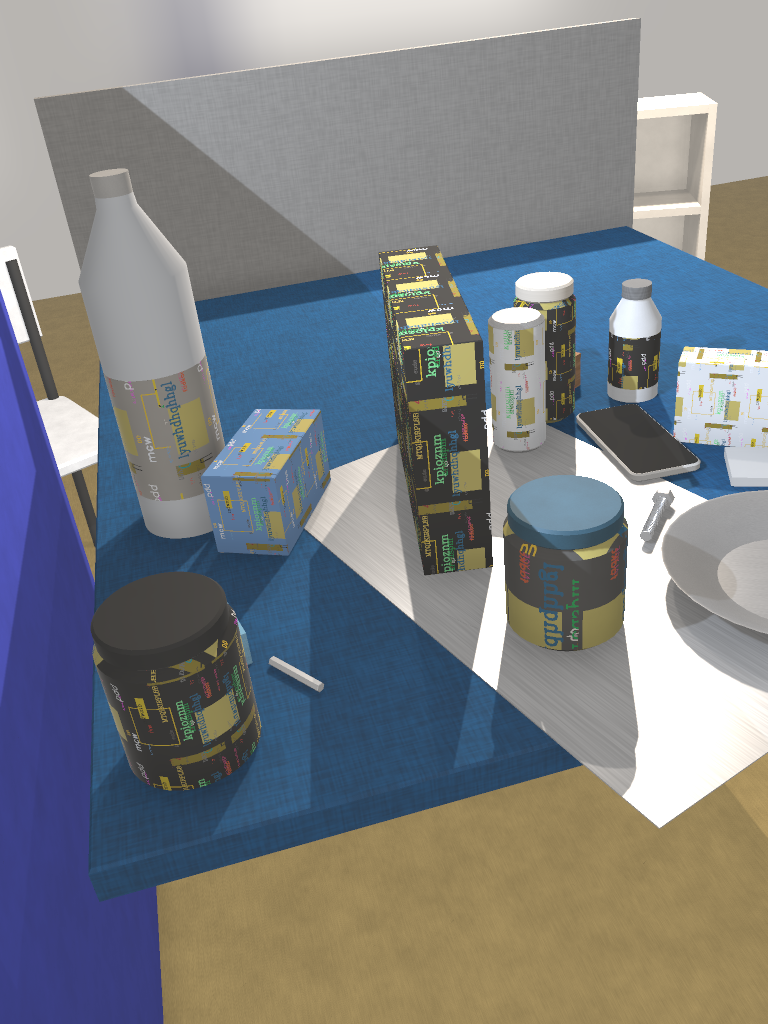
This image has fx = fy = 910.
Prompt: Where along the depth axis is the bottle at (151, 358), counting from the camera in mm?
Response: 742 mm

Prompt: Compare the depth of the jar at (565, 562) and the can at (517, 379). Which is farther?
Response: the can

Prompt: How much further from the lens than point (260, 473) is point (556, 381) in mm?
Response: 169 mm

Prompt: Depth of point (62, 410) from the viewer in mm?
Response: 2289 mm

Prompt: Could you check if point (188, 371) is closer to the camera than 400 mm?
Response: no

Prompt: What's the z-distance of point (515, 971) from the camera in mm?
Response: 1397 mm

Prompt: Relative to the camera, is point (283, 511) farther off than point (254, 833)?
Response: yes

